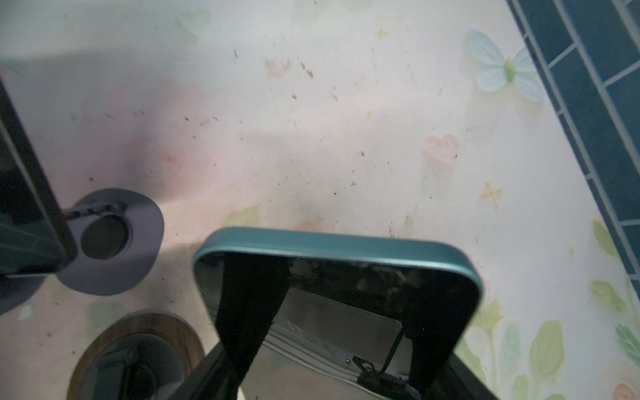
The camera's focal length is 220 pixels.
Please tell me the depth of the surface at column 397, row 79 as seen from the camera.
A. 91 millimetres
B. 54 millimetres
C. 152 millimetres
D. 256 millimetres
D
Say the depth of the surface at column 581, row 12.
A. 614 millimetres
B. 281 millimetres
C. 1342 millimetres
B
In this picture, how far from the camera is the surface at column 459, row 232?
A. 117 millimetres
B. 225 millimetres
B
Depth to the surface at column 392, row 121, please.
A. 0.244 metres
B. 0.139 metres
A
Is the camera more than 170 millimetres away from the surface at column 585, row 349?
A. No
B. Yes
B
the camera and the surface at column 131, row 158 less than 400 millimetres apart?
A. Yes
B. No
A
